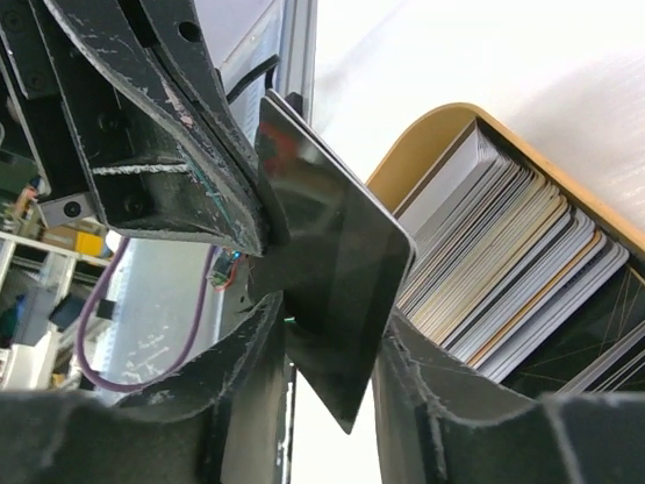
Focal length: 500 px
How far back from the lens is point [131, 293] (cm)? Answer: approx. 72.8 centimetres
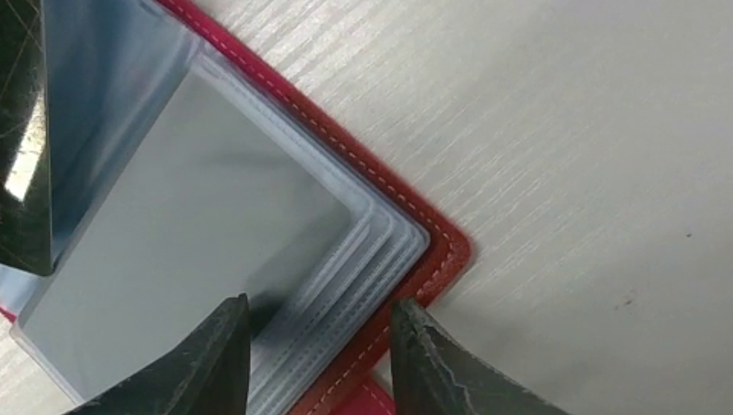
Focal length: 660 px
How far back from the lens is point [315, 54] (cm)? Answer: approx. 15.7 centimetres
